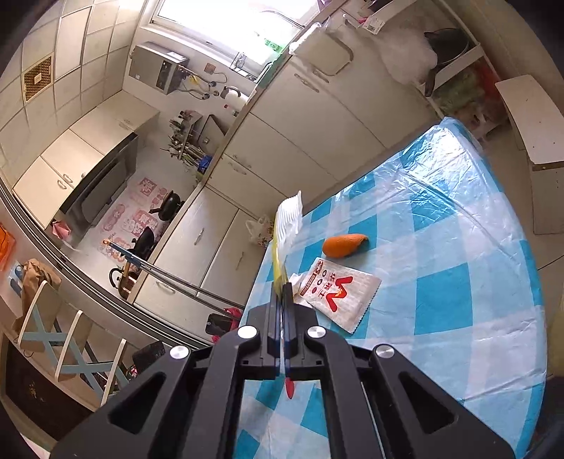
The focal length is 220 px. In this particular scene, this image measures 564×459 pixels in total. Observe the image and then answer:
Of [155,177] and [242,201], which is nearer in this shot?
[242,201]

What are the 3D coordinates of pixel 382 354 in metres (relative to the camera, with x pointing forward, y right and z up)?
(0.063, 0.036, -0.042)

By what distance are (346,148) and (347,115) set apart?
194mm

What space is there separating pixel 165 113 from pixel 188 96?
14.62 inches

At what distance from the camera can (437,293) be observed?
151 mm

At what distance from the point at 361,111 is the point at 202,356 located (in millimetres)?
1091

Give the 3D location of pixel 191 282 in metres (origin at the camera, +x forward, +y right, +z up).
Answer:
(1.287, -0.576, -0.291)

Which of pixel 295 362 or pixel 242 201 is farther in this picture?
pixel 242 201

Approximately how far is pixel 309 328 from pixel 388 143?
3.746 ft

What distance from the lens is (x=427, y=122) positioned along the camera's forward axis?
0.75 m

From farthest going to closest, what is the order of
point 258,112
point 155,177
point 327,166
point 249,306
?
point 155,177
point 327,166
point 258,112
point 249,306

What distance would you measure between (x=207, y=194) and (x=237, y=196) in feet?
0.80

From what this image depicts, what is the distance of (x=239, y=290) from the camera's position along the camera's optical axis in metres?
1.47

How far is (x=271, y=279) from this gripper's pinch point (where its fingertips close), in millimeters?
328

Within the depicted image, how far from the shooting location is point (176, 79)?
1.29m

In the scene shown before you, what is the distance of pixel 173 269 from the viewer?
1.24 m

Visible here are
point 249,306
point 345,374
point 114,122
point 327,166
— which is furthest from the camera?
point 114,122

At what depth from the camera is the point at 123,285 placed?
4.055 ft

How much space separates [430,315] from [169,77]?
200.8cm

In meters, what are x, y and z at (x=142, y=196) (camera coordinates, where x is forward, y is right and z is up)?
(1.730, -1.327, 0.379)

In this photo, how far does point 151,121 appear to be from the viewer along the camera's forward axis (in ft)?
5.39

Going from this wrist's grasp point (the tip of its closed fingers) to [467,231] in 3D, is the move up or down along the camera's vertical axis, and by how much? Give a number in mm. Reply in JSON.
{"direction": "up", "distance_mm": 41}

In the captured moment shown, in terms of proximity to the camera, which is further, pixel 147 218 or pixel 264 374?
pixel 147 218

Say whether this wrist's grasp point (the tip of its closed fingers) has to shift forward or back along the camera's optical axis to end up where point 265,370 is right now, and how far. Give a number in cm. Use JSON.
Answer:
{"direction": "back", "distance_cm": 6.2}

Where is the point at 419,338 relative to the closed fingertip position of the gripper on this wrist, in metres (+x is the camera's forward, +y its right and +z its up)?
(0.014, 0.116, -0.050)

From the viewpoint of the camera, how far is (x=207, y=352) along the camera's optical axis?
0.240ft

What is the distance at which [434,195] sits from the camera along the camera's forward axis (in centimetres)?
20.2
